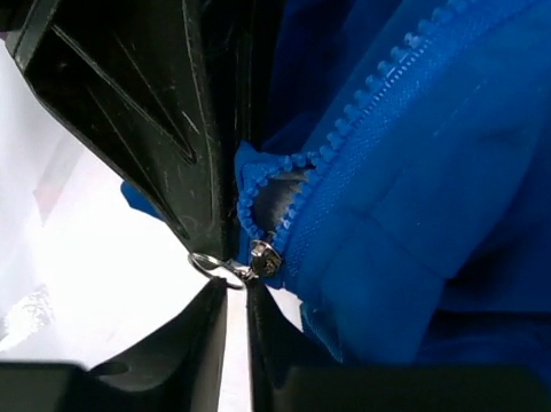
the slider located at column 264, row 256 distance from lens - 0.117 m
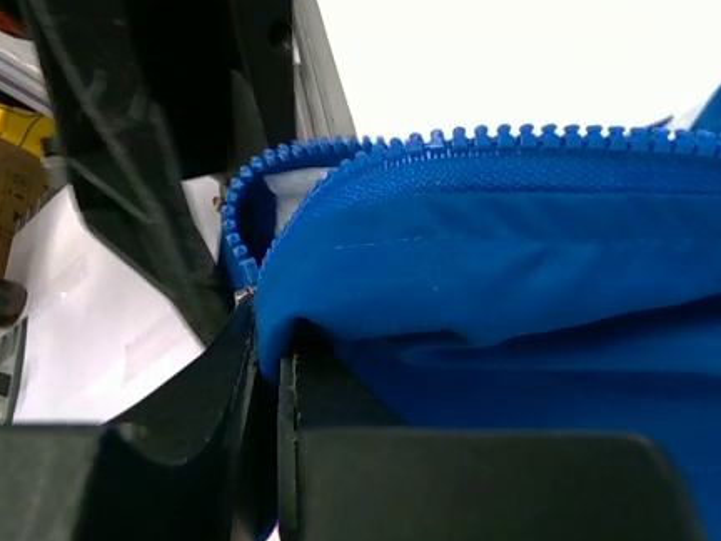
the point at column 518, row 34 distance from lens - 0.450 m
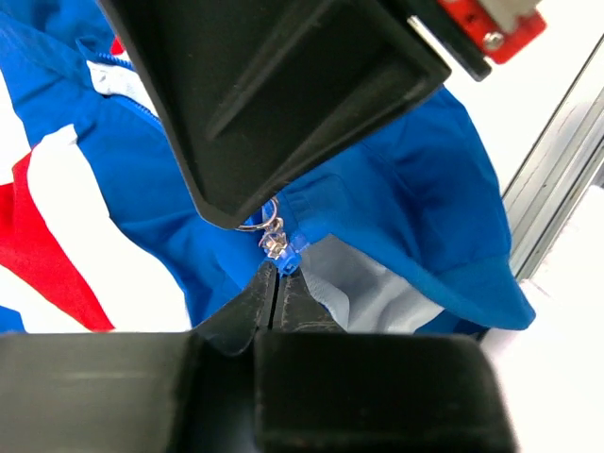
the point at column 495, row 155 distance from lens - 0.298 m
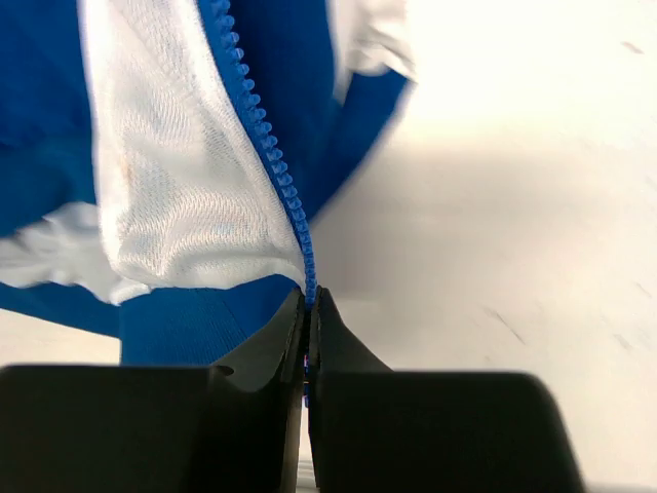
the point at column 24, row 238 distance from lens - 0.248 m
